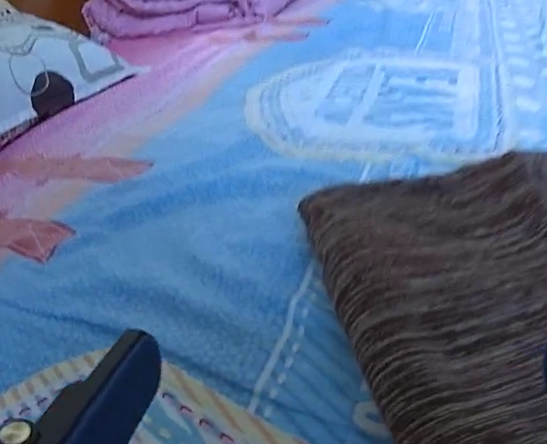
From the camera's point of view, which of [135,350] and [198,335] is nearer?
[135,350]

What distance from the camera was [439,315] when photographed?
207mm

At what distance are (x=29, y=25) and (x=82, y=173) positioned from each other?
0.379m

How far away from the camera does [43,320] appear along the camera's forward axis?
28.6 centimetres

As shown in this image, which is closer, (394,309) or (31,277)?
(394,309)

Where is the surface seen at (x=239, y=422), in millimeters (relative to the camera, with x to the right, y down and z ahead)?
(-20, 99, 215)

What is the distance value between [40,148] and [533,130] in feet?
1.907

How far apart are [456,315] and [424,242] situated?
0.058 meters

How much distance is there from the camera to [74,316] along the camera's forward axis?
11.25 inches

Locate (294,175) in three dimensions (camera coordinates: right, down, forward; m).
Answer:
(0.018, -0.040, 0.395)

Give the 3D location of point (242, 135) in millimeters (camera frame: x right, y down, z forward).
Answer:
(-33, -90, 476)

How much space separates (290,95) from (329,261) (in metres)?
0.355

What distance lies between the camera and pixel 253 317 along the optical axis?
0.271 m

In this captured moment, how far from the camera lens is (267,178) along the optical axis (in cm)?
39.8

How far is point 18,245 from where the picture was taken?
1.192ft

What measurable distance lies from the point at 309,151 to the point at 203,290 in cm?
19.1

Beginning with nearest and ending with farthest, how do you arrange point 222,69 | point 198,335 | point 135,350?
point 135,350 < point 198,335 < point 222,69

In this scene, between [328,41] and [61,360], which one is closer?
[61,360]

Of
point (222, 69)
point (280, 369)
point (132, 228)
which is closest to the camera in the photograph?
point (280, 369)

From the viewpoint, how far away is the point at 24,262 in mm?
342

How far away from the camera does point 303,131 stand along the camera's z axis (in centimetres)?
47.0

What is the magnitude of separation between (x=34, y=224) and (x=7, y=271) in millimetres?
66

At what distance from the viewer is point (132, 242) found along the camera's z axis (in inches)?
13.58
